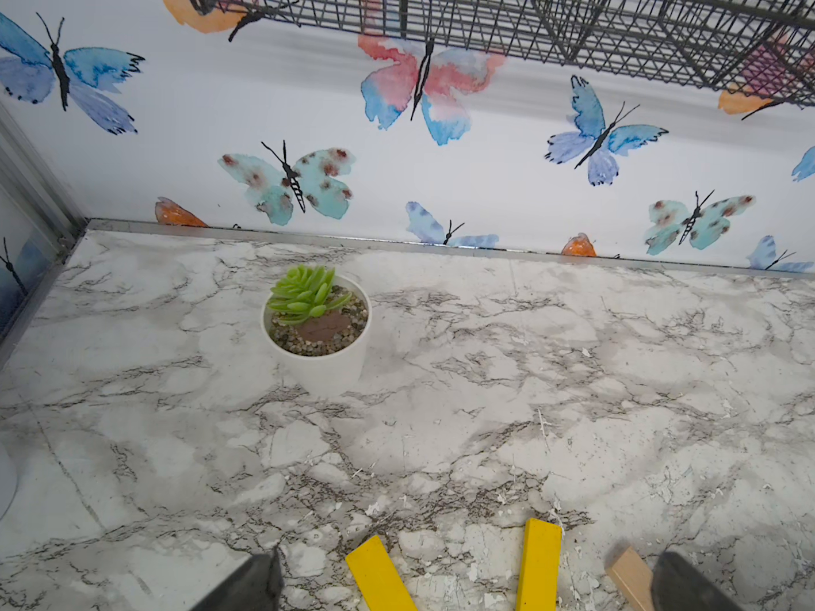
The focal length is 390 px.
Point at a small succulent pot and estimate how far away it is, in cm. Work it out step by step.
Pixel: (324, 362)
Opposite edges: (260, 318), (367, 343)
Span in the image = √((367 − 260)² + (343 − 318)²) = 110 px
True span ≈ 9.0 cm
Distance = focal length × true span ÷ span in the image = 390 × 9.0 ÷ 110 = 31.9 cm
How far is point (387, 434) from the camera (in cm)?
37.9
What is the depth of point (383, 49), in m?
0.376
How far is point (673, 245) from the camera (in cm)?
59.6
